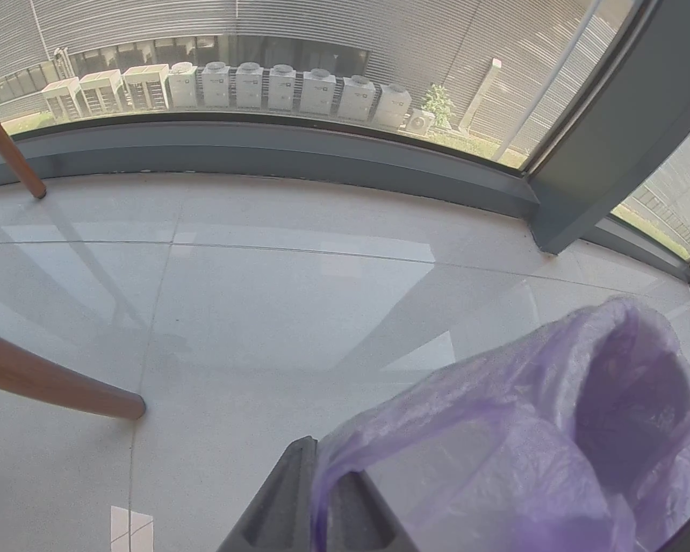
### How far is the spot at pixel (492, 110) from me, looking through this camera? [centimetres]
43.8 centimetres

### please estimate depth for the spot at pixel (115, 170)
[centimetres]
34.8 centimetres

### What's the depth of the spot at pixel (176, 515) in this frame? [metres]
0.179 metres

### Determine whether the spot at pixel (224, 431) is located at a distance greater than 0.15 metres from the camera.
yep

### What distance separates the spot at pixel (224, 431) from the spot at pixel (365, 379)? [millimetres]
161 millimetres

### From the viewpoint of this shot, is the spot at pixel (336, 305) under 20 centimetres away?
nope

